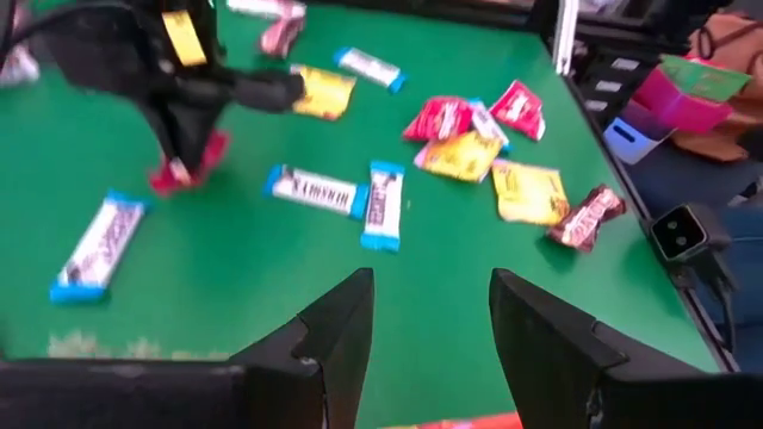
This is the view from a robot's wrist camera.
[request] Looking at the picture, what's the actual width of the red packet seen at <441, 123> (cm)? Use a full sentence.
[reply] A gripper closing on the red packet seen at <441, 123> needs an opening of about 6.1 cm.
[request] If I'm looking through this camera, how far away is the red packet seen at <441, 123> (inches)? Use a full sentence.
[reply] From where the picture was taken, the red packet seen at <441, 123> is about 16.4 in away.
